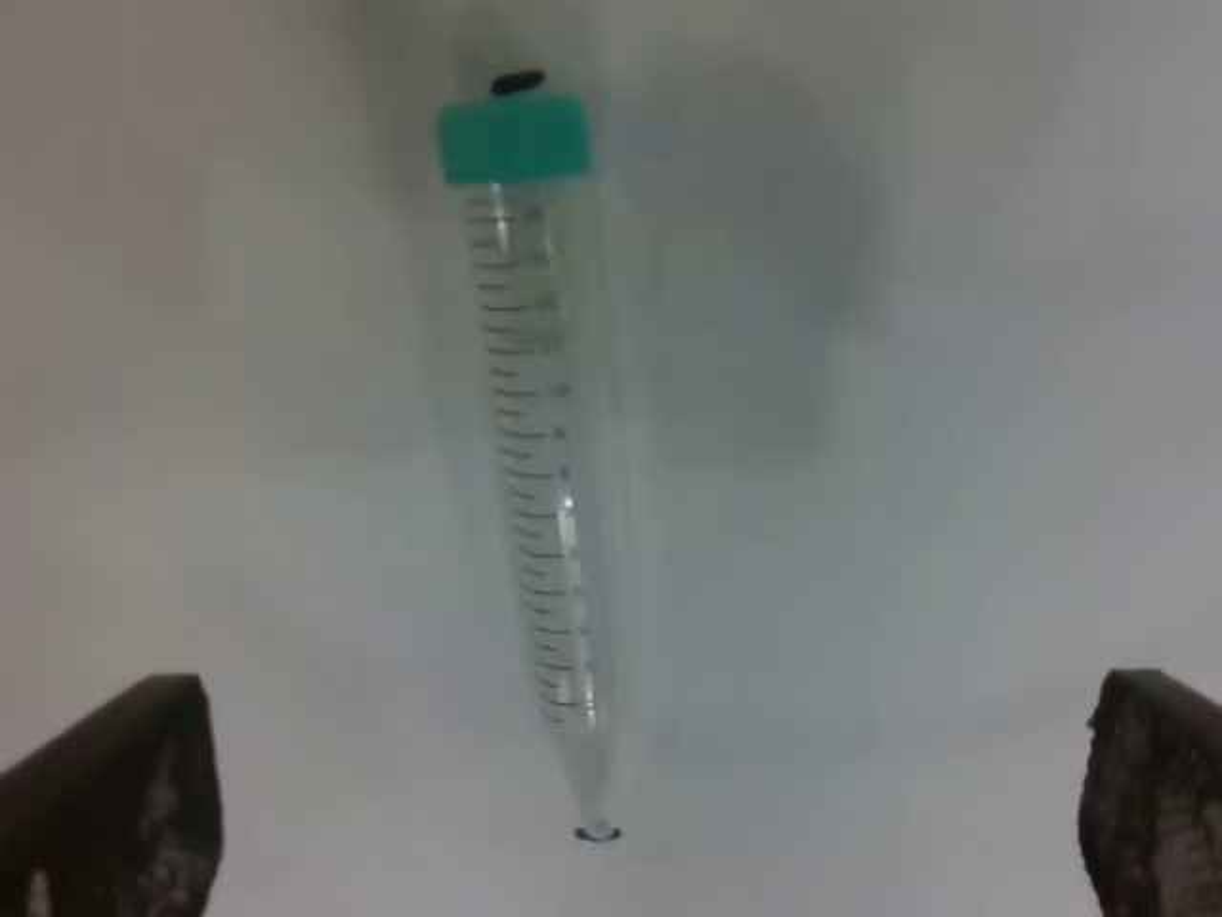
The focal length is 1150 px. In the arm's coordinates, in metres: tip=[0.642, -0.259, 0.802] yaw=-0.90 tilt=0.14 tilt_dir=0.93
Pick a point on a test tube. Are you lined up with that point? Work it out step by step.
Test tube: at (539, 440)
Spot straight below the gripper: (649, 523)
Gap right in the picture ~ -0.019 m
Gap up in the picture ~ 0.015 m
Picture right, in the arm's axes = (cos(yaw), sin(yaw)) = (cos(-0.90), sin(-0.90)) = (0.622, -0.783)
Picture up, in the arm's axes = (-sin(yaw), cos(yaw)) = (0.783, 0.622)
Move = gap right * picture right + gap up * picture up = -0.019 * (0.622, -0.783) + 0.015 * (0.783, 0.622) = (0.000, 0.024) m
Goal = tip + move = (0.642, -0.259) + (0.000, 0.024) = (0.642, -0.235) m
Distance to move = sqrt(0.000**2 + 0.024**2) = 0.024 m
Lined up (within 0.02 m)? 0.024 >= 0.02, so no
